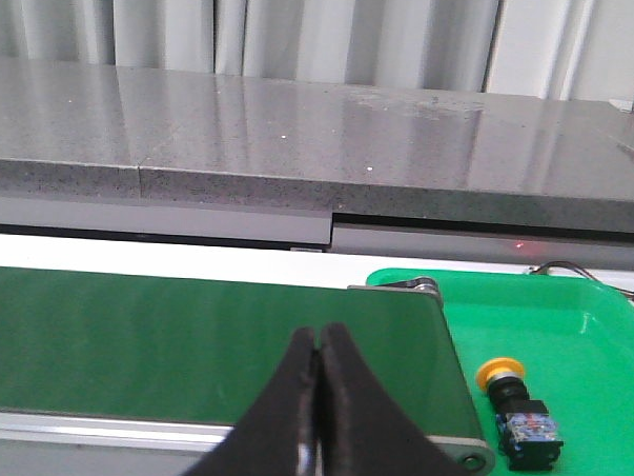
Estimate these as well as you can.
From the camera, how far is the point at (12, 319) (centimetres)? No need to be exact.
37
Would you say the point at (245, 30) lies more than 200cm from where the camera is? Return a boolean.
false
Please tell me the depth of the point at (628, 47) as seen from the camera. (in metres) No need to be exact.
1.09
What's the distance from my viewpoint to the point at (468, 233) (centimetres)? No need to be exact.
62
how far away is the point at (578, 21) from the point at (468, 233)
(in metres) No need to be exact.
0.72
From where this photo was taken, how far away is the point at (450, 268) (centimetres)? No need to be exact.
61
